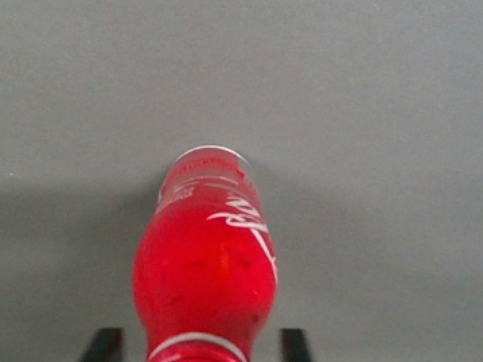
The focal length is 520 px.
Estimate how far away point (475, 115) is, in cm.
28.1
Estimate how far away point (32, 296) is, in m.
0.302
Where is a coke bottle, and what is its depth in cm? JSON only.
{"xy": [203, 264], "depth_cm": 15.7}
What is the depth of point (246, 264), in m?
0.163
